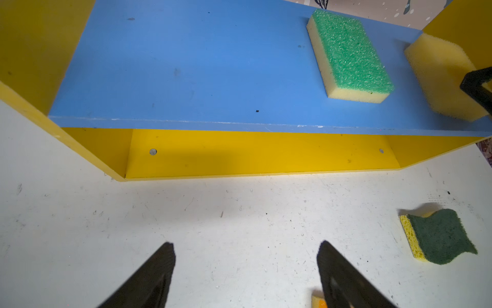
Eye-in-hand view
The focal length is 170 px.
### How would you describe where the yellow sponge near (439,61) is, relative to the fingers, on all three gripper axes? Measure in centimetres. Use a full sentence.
Move 24.8 cm to the right, 8.3 cm up and 17.7 cm forward.

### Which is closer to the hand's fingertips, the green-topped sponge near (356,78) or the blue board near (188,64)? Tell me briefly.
It would be the blue board.

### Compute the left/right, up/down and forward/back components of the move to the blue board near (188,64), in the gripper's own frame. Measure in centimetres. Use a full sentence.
Go 5.0 cm to the left, 8.2 cm up and 11.6 cm forward.

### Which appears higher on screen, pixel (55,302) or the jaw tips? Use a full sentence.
The jaw tips are higher in the picture.

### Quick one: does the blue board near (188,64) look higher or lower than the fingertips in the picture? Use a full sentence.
In the picture, the blue board near (188,64) appears higher than the fingertips.

